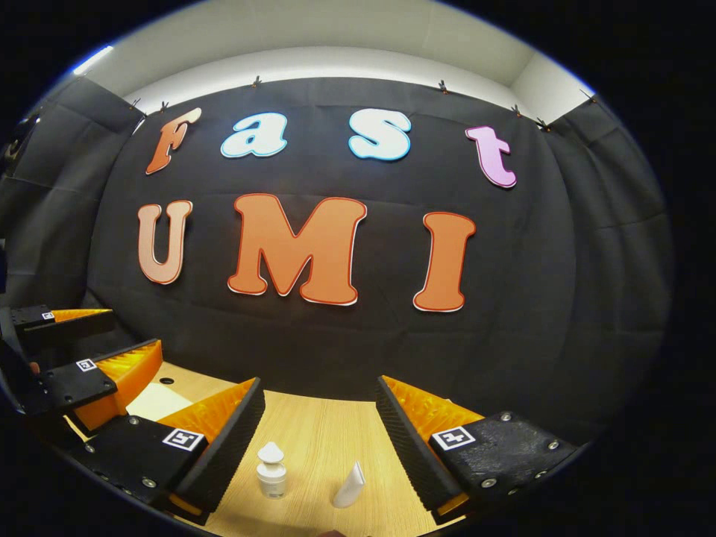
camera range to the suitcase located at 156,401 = 38.7 cm
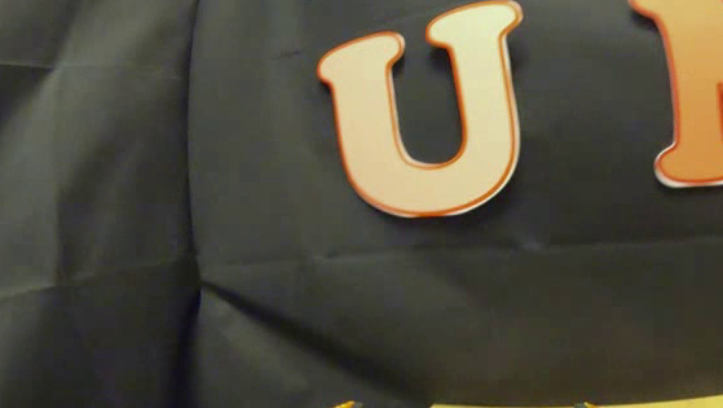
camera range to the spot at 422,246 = 62.4 cm
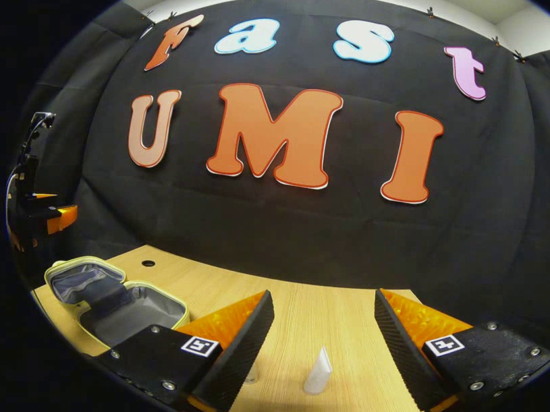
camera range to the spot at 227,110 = 56.7 cm
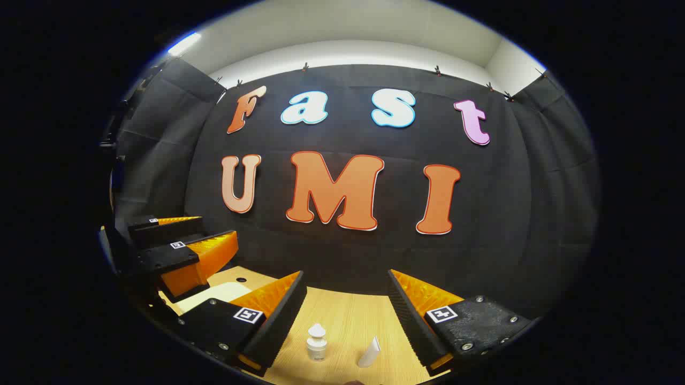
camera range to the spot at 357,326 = 43.5 cm
